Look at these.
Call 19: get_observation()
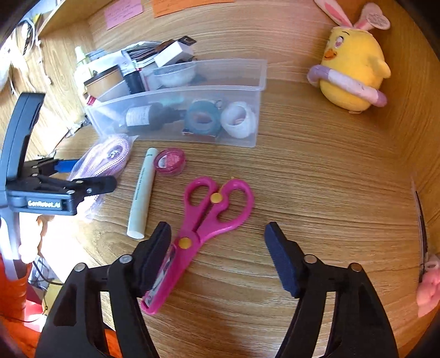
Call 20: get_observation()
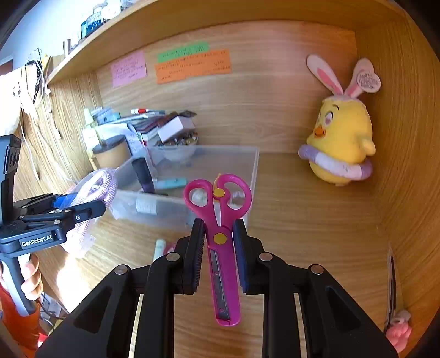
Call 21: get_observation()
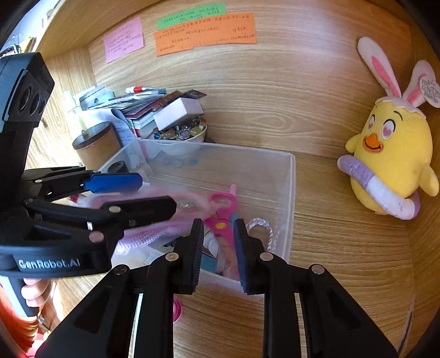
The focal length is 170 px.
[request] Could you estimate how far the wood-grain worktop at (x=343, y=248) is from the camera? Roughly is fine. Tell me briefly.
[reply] Looks like 162 mm.
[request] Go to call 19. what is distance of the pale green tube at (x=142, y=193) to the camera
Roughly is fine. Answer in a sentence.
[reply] That's 145 mm.
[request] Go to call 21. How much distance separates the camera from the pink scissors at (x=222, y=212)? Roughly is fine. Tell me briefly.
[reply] Maybe 180 mm.
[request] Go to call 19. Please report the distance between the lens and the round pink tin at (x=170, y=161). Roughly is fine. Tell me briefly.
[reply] About 174 mm.
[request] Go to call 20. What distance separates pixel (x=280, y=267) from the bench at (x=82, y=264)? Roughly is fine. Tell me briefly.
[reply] Roughly 309 mm.
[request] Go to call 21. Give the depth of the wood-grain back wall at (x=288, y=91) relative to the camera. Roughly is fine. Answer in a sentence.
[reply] That's 248 mm.
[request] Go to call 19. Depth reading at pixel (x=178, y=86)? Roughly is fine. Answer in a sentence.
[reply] The depth is 320 mm.
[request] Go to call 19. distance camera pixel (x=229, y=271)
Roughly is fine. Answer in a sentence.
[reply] I'd say 108 mm.
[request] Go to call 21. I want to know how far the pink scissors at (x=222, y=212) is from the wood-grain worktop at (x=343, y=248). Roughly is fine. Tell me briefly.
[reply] About 166 mm.
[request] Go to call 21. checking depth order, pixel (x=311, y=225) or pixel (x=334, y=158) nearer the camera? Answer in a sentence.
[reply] Pixel (x=311, y=225) is the nearer one.
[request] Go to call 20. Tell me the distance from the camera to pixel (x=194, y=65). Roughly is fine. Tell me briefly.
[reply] Estimated at 346 mm.
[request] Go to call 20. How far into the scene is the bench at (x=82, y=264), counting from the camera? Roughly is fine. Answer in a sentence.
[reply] I'd estimate 199 mm.
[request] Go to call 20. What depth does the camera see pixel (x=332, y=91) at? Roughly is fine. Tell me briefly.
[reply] Close to 275 mm.
